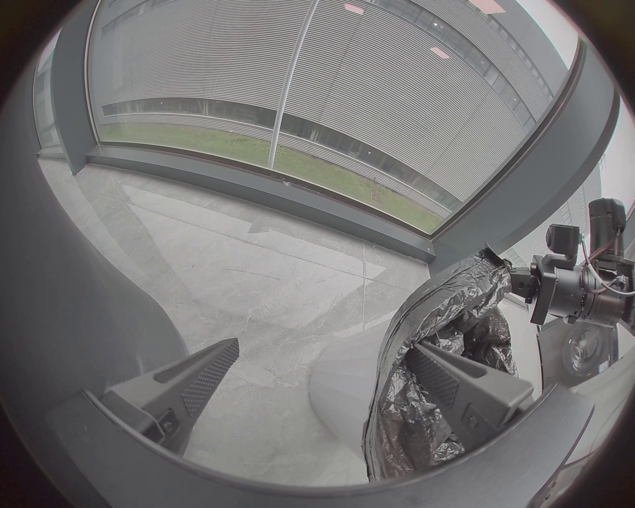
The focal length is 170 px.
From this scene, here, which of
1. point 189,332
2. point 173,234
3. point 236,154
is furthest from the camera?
point 236,154

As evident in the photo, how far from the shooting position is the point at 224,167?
0.390 meters

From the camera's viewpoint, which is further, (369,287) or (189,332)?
(369,287)

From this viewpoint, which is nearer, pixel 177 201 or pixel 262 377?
pixel 262 377

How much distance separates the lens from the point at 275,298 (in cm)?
31.6

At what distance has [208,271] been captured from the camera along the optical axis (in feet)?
0.969

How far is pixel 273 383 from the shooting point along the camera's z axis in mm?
239

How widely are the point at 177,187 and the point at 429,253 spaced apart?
0.766m

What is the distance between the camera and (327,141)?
36.5cm

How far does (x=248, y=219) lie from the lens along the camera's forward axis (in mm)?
386

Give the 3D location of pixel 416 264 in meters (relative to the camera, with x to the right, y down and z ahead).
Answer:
(0.316, 0.030, 0.504)

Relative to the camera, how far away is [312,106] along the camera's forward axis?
0.995ft

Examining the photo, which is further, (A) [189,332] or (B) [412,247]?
(B) [412,247]

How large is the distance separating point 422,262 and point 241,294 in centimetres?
53.9

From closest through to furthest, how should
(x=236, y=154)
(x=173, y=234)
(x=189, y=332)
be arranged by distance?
(x=189, y=332)
(x=173, y=234)
(x=236, y=154)

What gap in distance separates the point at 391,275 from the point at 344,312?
183 millimetres

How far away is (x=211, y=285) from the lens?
285mm

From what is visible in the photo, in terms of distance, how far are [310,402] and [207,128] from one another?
2.192ft

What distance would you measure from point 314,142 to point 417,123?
0.812 feet

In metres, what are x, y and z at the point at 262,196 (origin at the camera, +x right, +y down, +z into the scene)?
(-0.139, -0.145, 0.401)

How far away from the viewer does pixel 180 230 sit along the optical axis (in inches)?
12.25

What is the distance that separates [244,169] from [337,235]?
1.037 feet

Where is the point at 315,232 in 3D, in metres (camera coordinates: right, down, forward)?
(-0.006, -0.058, 0.432)
